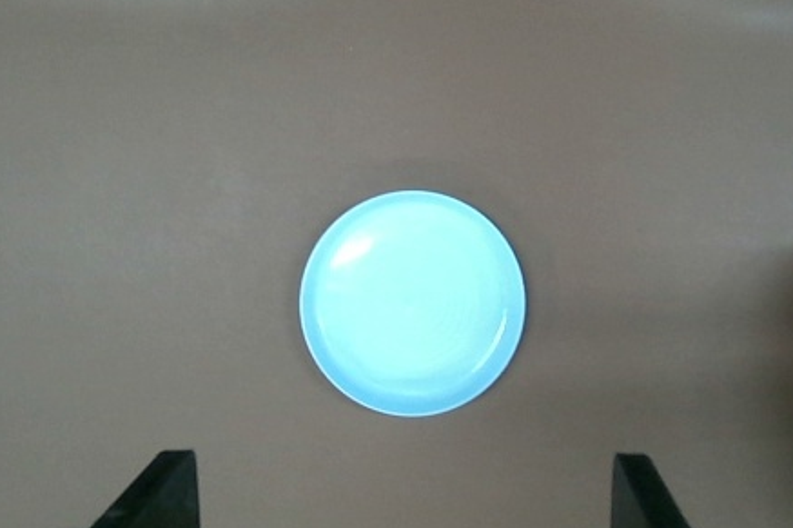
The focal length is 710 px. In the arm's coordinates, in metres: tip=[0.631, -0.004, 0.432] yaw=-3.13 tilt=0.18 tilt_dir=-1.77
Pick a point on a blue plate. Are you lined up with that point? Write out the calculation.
Blue plate: at (412, 282)
Where the gripper would land: (419, 349)
Error right in the picture ≈ -0.004 m
Error up in the picture ≈ 0.056 m
Picture right, in the arm's axes = (cos(yaw), sin(yaw)) = (cos(-3.13), sin(-3.13)) = (-1.000, -0.012)
Picture up, in the arm's axes = (-sin(yaw), cos(yaw)) = (0.012, -1.000)
Move = error right * picture right + error up * picture up = -0.004 * (-1.000, -0.012) + 0.056 * (0.012, -1.000) = (0.005, -0.056) m
Goal = tip + move = (0.631, -0.004) + (0.005, -0.056) = (0.636, -0.060) m
Length of the move = sqrt(0.005^2 + (-0.056)^2) = 0.056 m
Lined up (within 0.02 m)? 0.056 >= 0.02, so no
